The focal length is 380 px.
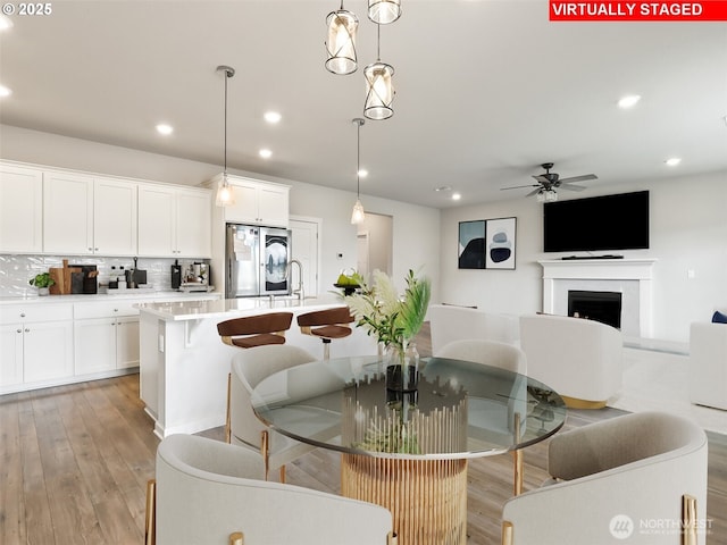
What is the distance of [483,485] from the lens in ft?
7.06

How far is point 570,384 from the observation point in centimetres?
335

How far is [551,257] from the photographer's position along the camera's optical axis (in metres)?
7.50

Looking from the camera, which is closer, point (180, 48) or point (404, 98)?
point (180, 48)

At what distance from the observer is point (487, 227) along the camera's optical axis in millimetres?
8430

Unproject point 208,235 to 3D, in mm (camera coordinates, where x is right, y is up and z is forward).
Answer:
(-2105, 501, 5133)

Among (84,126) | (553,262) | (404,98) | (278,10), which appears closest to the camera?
(278,10)

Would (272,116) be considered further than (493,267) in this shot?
No

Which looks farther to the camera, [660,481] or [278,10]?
[278,10]

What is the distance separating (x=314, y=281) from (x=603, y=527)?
589 cm

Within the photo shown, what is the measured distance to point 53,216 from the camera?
13.1 ft

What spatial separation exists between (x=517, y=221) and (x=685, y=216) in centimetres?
272

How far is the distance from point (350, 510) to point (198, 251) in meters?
4.75

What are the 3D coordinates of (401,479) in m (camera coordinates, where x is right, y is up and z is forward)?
(0.14, -0.76, 1.39)

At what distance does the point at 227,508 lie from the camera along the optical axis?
80cm

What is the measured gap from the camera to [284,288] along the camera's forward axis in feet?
18.3

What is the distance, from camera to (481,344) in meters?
2.30

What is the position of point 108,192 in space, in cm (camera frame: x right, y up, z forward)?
(-291, 91, 432)

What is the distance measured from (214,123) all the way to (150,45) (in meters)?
1.34

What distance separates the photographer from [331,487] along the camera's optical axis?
212cm

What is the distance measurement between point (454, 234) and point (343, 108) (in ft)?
19.8

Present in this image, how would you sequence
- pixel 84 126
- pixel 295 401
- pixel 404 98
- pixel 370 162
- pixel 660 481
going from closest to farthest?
pixel 660 481
pixel 295 401
pixel 404 98
pixel 84 126
pixel 370 162

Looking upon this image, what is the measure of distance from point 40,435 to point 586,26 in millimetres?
4614
